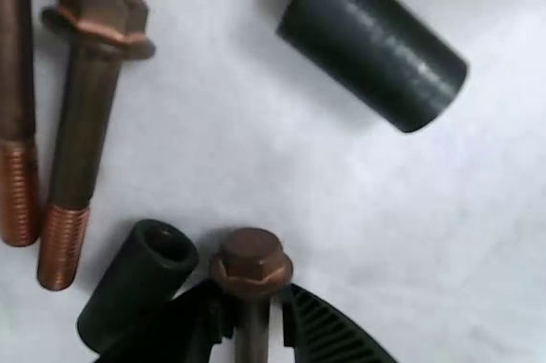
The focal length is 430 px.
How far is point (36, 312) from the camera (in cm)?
12.7
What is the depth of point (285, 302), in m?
0.117
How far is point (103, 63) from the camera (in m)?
0.089
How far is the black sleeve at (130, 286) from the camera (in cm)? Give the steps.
Actual size ≈ 1.7 cm
Endpoints: (106, 272), (162, 306)
Apparent size = √((162 − 106)² + (306 − 272)²) = 66 px
Distance from the camera = focal length × actual size ÷ apparent size = 430 × 1.7 ÷ 66 = 11.1 cm
